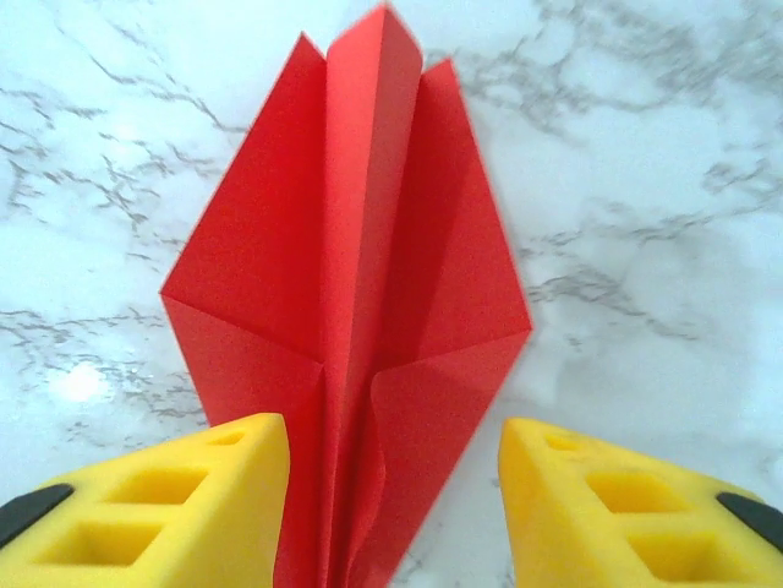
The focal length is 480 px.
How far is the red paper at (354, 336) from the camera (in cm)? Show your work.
Physical span ~ 14.7 cm
Edge pixels: (277, 83), (415, 532)
Span in pixels = sqrt((415 - 277)**2 + (532 - 83)**2) = 470 px
Depth = focal length * physical span / span in pixels = 480 * 14.7 / 470 = 15.0 cm
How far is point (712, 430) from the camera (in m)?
0.170
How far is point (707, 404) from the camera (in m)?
0.171
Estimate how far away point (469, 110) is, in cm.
17.4
